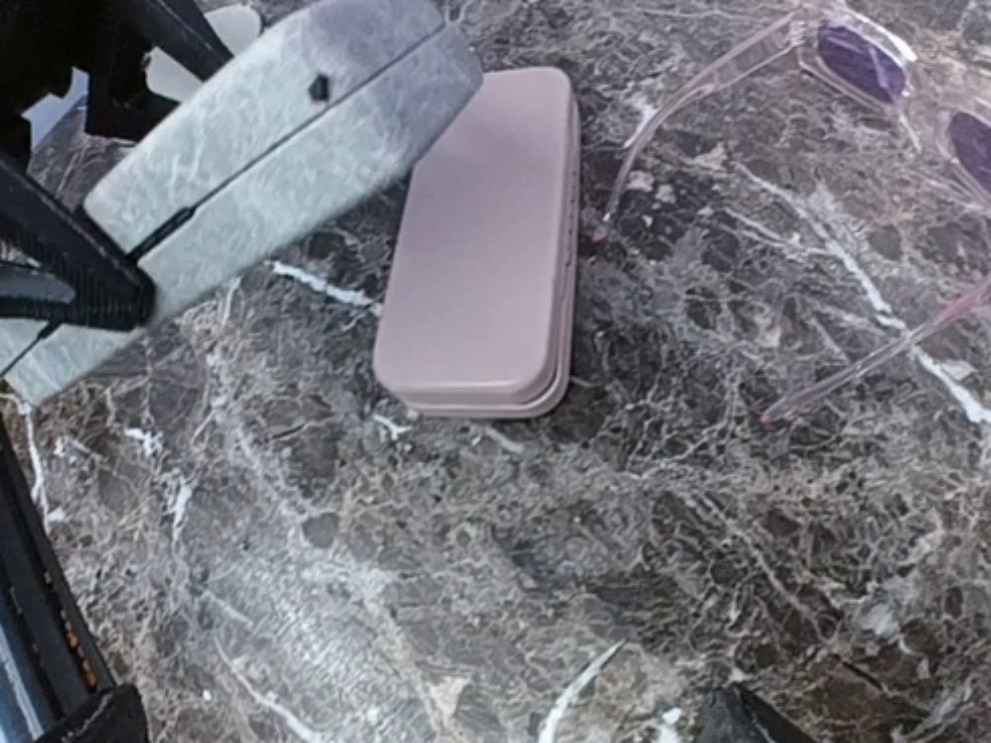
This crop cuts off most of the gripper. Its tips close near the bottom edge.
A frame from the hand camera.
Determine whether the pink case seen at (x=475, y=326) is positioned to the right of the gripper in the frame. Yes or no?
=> Yes.
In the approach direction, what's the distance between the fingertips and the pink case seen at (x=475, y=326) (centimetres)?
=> 17.3 centimetres.
